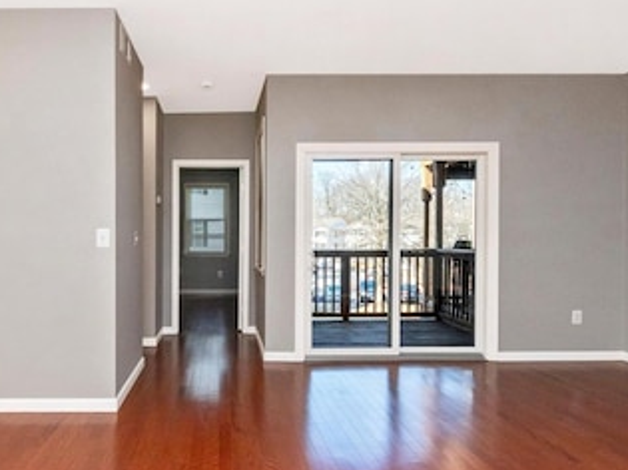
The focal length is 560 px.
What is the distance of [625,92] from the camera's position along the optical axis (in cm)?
584

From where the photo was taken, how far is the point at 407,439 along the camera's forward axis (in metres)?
3.34

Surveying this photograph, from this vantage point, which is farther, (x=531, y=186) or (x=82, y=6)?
(x=531, y=186)

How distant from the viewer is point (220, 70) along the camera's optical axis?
15.9 feet

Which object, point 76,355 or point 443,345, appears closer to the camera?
point 76,355

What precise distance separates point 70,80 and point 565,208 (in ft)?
14.8

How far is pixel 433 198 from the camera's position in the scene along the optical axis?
6.35 metres

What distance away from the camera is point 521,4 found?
395 cm

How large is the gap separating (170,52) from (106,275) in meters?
1.94

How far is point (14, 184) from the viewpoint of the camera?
3.26m

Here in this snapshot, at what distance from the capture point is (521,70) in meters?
5.50

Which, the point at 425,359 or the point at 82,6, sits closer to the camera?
the point at 82,6

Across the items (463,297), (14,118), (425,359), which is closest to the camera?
(14,118)

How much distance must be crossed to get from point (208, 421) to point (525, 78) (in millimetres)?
4242

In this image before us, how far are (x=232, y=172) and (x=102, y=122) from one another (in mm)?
6947

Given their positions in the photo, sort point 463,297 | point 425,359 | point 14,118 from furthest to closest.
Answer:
point 463,297
point 425,359
point 14,118

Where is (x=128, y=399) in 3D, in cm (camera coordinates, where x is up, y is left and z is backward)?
(-117, 132, -372)

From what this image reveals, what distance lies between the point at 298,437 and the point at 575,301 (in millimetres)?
3493

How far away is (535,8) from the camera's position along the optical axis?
4.04 meters

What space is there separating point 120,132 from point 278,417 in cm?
215

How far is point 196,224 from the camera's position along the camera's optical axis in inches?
399

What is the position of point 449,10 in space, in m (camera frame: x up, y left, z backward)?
(1.46, -0.82, -3.93)

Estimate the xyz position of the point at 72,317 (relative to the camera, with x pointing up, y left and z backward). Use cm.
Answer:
(-54, 157, -335)
